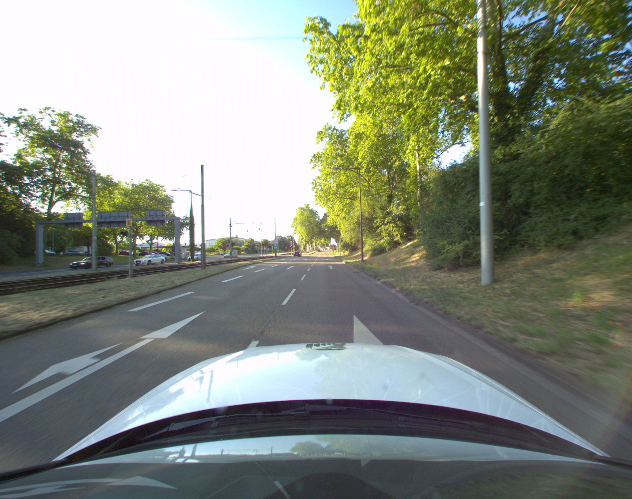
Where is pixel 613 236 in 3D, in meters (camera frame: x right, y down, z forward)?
(8.34, -0.36, 6.70)

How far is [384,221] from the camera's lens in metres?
28.0

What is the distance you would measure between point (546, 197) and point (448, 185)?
3.80 m

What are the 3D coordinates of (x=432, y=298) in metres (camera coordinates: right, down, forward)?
(3.24, 1.34, 6.79)

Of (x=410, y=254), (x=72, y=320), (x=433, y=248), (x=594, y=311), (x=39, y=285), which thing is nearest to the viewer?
(x=594, y=311)

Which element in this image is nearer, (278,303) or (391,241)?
(278,303)

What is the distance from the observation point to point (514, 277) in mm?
7185

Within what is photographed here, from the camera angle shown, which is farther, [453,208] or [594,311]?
[453,208]

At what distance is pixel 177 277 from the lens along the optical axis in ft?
47.8

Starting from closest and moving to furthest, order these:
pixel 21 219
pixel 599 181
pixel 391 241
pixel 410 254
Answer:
pixel 599 181, pixel 410 254, pixel 391 241, pixel 21 219

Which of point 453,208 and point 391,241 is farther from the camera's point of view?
point 391,241

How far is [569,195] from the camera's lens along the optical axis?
8.31 m

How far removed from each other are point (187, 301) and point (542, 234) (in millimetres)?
11676

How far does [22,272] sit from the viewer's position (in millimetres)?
29764

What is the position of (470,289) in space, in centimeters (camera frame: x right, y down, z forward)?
(474, 121, 746)

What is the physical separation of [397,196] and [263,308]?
23516mm

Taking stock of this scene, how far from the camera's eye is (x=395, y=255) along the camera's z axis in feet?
71.4

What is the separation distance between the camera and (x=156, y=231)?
54716 mm

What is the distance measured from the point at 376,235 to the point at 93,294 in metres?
26.5

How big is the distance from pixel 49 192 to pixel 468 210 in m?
47.2

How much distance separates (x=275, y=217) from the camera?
164 ft

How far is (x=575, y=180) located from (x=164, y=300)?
47.6ft

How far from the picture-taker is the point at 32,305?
7239 millimetres
